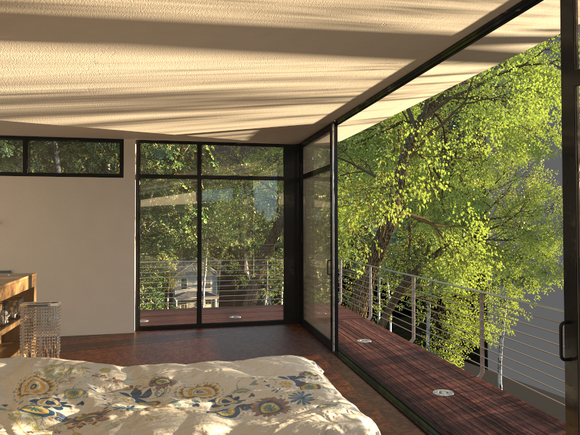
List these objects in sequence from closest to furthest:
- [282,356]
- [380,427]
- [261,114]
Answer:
[282,356]
[380,427]
[261,114]

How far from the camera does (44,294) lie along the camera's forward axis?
7.62m

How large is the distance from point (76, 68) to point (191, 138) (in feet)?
13.0

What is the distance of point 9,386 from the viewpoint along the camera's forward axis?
9.56 feet

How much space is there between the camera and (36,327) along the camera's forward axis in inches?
168

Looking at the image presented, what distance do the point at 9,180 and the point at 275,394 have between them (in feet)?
19.4

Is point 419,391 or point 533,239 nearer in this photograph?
point 419,391

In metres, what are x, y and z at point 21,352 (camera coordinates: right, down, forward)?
(-1.82, 0.92, 4.24)

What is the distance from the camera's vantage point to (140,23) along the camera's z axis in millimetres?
2393

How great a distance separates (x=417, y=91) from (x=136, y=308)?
472 centimetres

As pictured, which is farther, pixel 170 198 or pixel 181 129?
pixel 170 198

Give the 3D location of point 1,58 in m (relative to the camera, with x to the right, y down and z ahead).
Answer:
(-1.22, -0.68, 2.63)

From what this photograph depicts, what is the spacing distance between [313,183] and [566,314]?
508cm

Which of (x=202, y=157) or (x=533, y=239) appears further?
(x=533, y=239)

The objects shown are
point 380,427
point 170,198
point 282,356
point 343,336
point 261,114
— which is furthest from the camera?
point 170,198

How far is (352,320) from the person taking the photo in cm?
841

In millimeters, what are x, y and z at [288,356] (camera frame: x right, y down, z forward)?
(-6, 841, 3623)

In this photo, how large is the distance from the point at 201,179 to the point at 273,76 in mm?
4488

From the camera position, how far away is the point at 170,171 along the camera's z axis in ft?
26.2

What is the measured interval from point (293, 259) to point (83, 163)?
9.81ft

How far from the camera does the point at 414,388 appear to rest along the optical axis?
497 centimetres

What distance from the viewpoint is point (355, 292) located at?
11.4m

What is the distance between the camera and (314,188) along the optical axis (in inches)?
288
